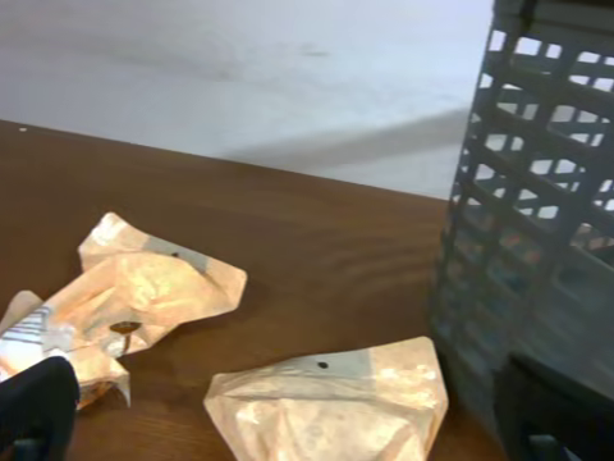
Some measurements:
Between the point at (589, 232) and the point at (14, 105), the one more in the foreground is the point at (589, 232).
Of the point at (603, 149) and the point at (349, 24), the shallower in depth is the point at (603, 149).
The camera's distance to the point at (10, 146) comes out to 0.55 meters.
The depth of the point at (401, 337) is 0.36 meters.
The actual distance between the point at (85, 245) and the point at (589, 232) is close to 0.36 meters.
The point at (85, 245) lies at roughly 0.35 meters from the camera.
